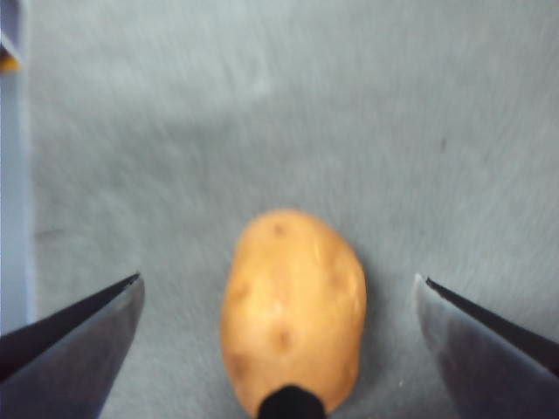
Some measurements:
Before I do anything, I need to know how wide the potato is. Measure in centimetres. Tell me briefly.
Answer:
Around 6.1 centimetres across.
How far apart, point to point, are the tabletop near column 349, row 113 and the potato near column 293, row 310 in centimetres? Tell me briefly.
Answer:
approx 15.4 centimetres
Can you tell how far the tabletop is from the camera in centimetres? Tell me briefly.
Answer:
26.0 centimetres or so.
